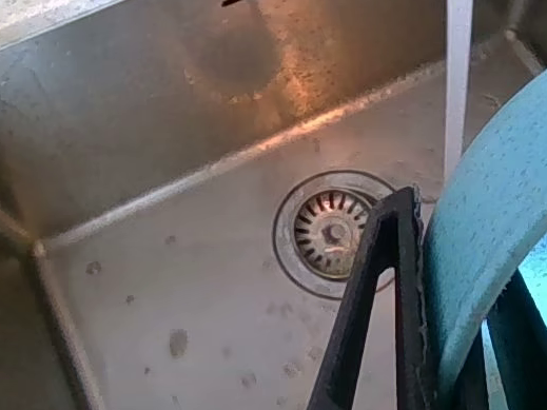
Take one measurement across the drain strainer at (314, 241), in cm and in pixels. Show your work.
Physical size ≈ 10.7 cm
Edge pixels: (296, 281), (348, 171)
Size in the image = √((348 - 296)² + (281 - 171)²) = 122 px
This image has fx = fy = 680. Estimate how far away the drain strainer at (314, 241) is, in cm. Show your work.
Depth = focal length × physical size / size in the image = 680 × 10.7 / 122 = 59.6 cm
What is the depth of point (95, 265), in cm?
55.3
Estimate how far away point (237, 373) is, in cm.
52.8
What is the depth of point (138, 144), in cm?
51.6
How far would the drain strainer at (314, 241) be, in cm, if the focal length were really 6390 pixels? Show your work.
Depth = focal length × physical size / size in the image = 6390 × 10.7 / 122 = 560.4 cm
